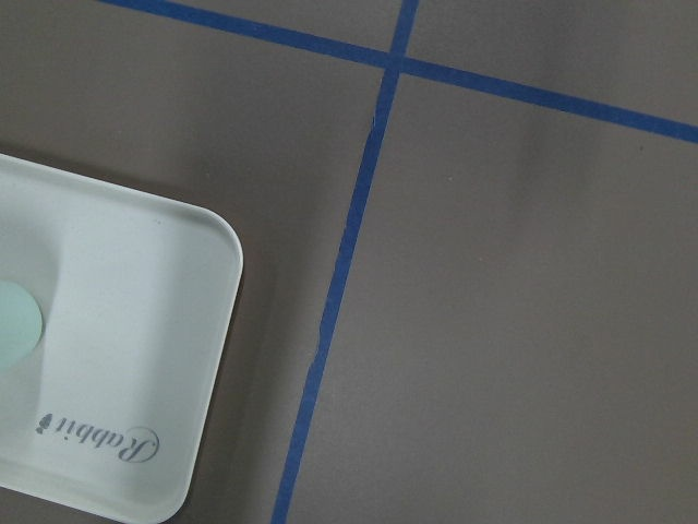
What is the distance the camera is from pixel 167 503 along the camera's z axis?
0.349 metres

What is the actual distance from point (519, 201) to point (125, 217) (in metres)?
0.258

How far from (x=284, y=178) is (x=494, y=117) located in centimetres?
14.0

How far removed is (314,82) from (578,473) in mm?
312

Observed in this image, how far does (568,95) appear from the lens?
1.035ft

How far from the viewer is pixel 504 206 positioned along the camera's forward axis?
12.74 inches

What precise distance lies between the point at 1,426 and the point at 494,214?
369 millimetres

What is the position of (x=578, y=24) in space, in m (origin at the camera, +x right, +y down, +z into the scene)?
(0.142, -0.146, 0.312)

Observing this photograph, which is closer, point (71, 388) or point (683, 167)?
point (683, 167)

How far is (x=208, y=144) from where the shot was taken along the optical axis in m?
0.330

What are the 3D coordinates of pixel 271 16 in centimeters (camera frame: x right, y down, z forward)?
(-5.0, -15.6, 32.1)

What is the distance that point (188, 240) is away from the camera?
1.091ft

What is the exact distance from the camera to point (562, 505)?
33.9 cm

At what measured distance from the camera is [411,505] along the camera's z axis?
1.131ft

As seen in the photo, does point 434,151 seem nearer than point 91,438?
Yes

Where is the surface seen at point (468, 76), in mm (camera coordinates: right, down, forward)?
(75, -116, 318)

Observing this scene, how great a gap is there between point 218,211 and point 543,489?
0.942ft

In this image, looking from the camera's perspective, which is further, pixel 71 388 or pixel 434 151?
pixel 71 388

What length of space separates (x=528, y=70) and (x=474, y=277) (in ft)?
0.442

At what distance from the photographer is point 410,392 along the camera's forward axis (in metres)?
0.338

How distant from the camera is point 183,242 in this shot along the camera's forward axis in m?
0.333
